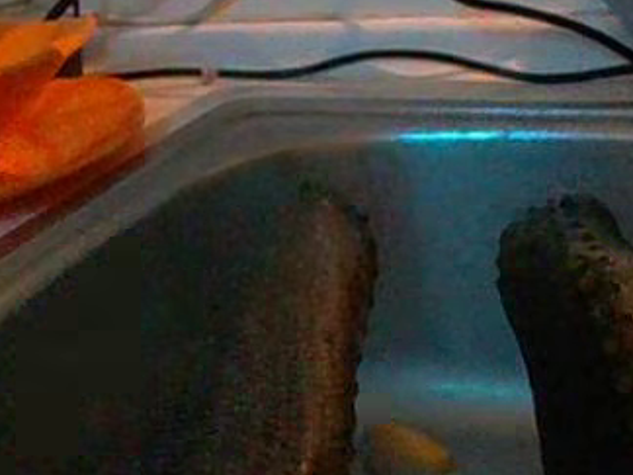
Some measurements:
- farther object (the point at x=512, y=186 | the point at x=376, y=28): the point at x=376, y=28
- farthest of the point at x=104, y=55 and the point at x=555, y=94: the point at x=104, y=55
- lens-to-point at x=81, y=262 distance: 32.8 cm
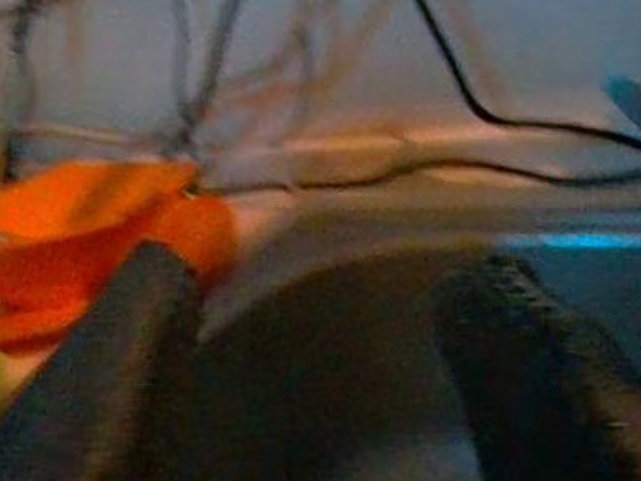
- farther object (the point at x=42, y=99 | the point at x=142, y=219): the point at x=42, y=99
- farthest of the point at x=279, y=297 and the point at x=449, y=147: the point at x=449, y=147
- lens-to-point at x=129, y=300 distance: 8.2 cm
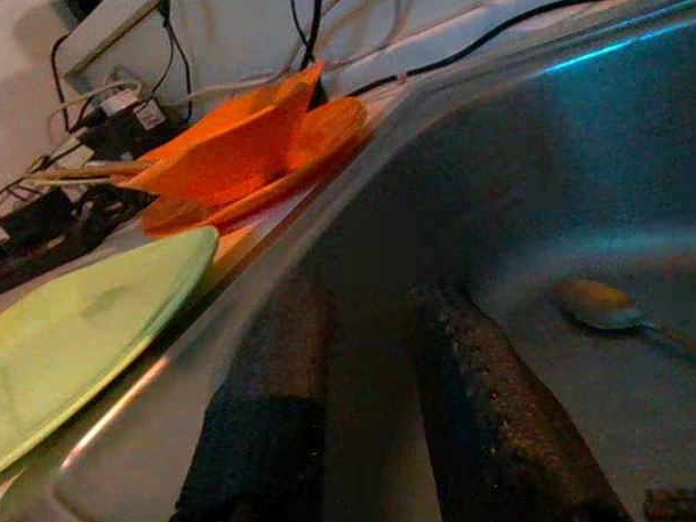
- farther object (the point at x=608, y=372 | the point at x=481, y=414): the point at x=608, y=372
- farthest of the point at x=110, y=10 and the point at x=641, y=371: the point at x=110, y=10
- lens-to-point at x=344, y=101 distance: 42.5 cm
